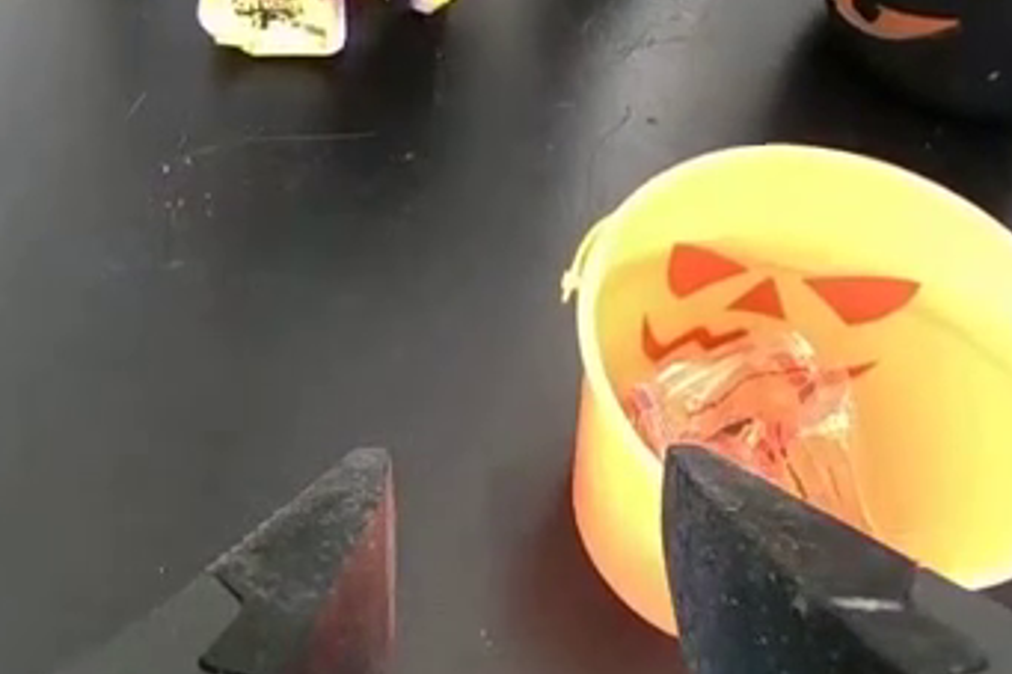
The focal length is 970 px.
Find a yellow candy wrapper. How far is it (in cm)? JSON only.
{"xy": [271, 10], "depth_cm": 48.5}
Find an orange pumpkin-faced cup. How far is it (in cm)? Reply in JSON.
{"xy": [784, 239], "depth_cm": 32.6}
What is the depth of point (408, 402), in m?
0.38
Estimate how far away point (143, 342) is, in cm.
38.5
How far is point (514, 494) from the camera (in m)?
0.36
